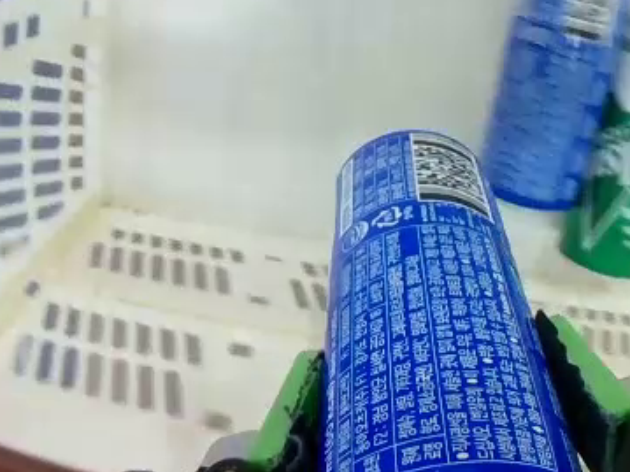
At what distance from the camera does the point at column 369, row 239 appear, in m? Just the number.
0.154
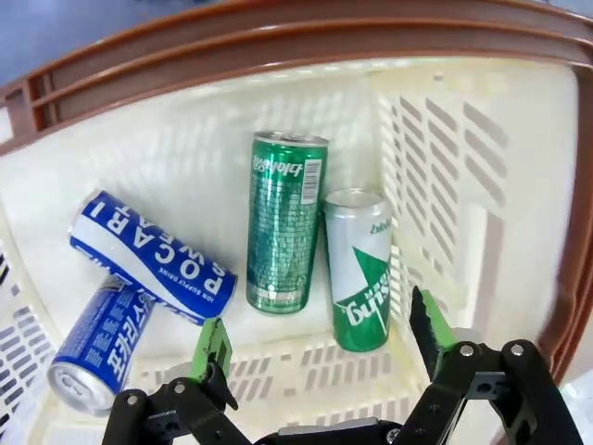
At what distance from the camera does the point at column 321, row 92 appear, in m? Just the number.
0.232
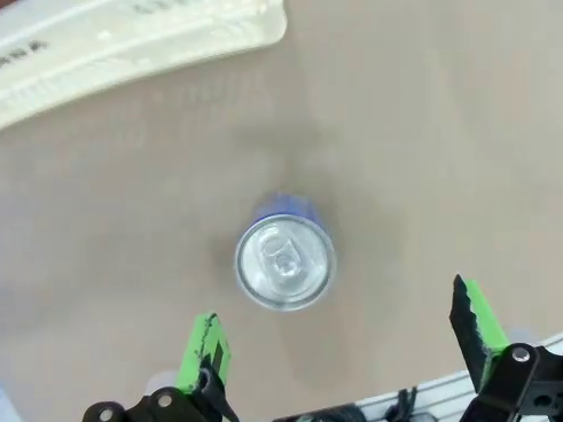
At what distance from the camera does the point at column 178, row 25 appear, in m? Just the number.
0.232
